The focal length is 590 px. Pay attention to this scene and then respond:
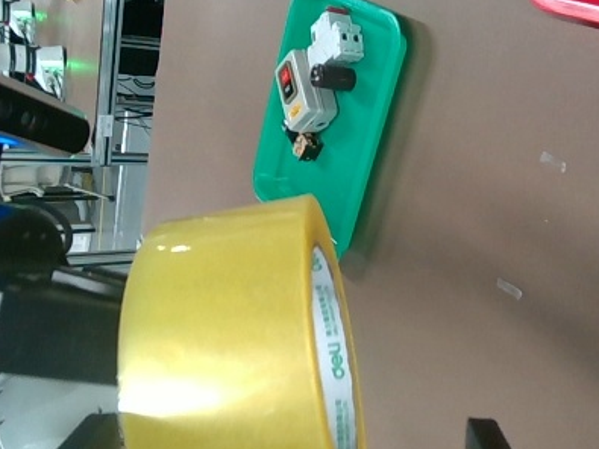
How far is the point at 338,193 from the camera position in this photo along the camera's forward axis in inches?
30.61

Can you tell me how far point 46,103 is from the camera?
0.255 metres

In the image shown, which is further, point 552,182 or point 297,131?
point 297,131

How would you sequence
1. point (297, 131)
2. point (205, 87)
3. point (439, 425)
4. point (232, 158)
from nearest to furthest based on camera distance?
point (439, 425) → point (297, 131) → point (232, 158) → point (205, 87)

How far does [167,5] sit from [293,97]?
75.8 centimetres

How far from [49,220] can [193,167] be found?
1027 millimetres

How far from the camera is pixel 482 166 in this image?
57.2 centimetres

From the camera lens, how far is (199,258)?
140mm

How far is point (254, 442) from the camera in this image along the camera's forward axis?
12.8 centimetres

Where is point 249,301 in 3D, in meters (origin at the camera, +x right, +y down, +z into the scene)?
(-0.011, 0.017, 0.131)

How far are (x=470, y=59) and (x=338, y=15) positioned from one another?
0.692 feet

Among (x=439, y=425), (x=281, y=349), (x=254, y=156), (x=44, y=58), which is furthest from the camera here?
(x=44, y=58)

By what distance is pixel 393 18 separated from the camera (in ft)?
2.111

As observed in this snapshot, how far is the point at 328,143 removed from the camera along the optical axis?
794 millimetres

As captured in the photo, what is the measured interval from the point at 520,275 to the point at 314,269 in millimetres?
426

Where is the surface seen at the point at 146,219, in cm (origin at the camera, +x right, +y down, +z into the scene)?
(-40.7, -1.4, 159.7)

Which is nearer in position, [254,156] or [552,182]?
[552,182]

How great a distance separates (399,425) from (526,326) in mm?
240

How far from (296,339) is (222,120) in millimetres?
1040

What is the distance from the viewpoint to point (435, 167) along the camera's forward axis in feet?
2.070

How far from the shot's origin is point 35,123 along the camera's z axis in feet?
0.827

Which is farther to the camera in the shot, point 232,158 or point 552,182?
point 232,158

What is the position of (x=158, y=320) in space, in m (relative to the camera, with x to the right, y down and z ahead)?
(-0.032, 0.022, 0.135)
